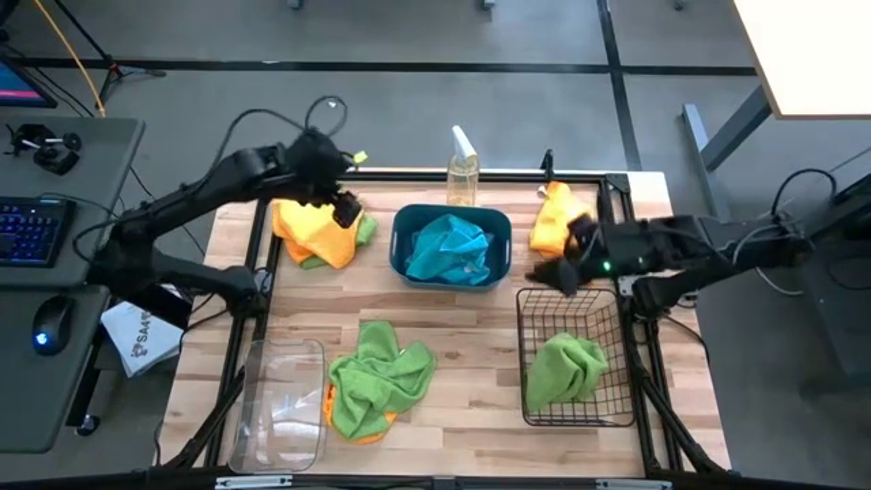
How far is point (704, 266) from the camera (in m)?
0.618
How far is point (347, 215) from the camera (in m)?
0.796
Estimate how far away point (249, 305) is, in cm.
94.6
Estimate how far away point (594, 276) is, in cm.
69.0
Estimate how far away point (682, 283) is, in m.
0.864
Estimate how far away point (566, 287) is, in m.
0.643
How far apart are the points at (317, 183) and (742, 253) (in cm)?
77.9
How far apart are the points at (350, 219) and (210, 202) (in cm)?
23.4
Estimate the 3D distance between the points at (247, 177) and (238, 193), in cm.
3.0
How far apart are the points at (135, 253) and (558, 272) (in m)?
0.636
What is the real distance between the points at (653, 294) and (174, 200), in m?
0.893
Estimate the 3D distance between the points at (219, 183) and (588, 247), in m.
0.578
